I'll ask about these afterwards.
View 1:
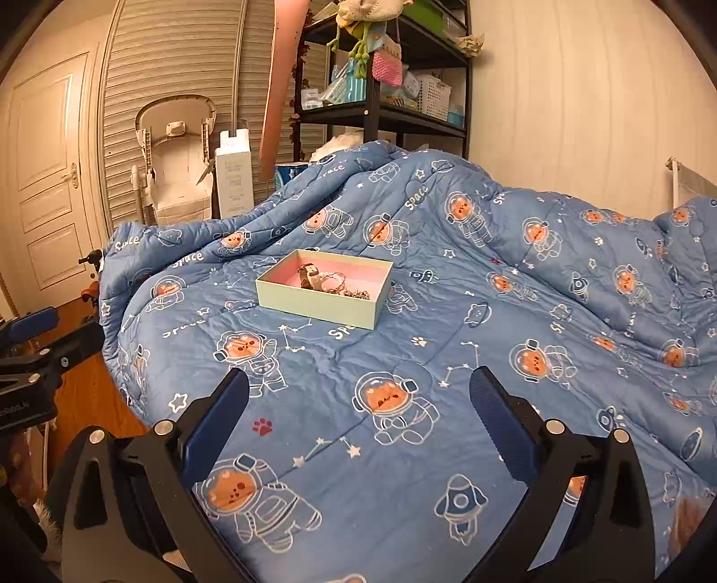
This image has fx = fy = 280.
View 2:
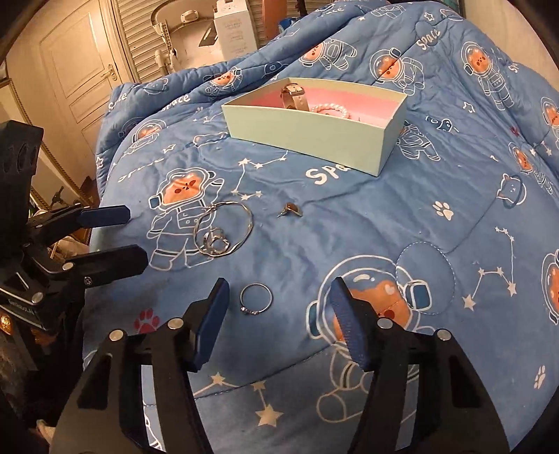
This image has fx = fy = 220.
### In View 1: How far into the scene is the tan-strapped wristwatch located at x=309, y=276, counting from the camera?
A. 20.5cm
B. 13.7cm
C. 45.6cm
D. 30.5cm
C.

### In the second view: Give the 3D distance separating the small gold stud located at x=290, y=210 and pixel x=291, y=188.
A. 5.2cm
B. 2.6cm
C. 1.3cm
B.

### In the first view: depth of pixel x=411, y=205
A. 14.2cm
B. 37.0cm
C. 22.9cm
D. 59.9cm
D.

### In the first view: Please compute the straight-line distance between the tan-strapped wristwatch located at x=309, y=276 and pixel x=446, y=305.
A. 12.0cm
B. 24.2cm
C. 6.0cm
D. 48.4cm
B.

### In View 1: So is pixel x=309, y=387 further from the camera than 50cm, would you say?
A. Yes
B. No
B.

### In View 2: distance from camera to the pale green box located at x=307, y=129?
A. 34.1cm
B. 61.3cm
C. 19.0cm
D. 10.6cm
C.

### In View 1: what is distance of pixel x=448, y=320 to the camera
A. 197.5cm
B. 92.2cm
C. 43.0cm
C.

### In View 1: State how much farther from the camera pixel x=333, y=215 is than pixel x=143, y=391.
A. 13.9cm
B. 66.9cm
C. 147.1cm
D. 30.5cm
D.

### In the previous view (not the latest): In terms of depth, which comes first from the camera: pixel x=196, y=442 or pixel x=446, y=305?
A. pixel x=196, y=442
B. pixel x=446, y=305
A.

